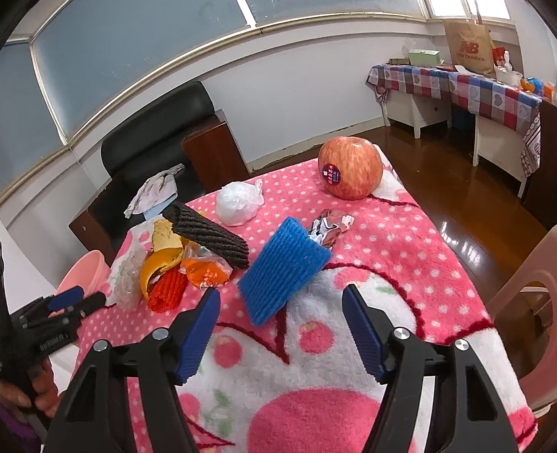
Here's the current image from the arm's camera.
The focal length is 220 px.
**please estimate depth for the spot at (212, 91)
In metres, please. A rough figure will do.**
1.24 m.

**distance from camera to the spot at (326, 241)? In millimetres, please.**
204 mm.

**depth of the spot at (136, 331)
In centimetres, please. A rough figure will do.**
22 cm.

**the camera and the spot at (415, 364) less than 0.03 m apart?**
No.

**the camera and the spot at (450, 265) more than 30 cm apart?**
No.

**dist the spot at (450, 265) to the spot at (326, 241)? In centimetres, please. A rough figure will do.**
12 cm.

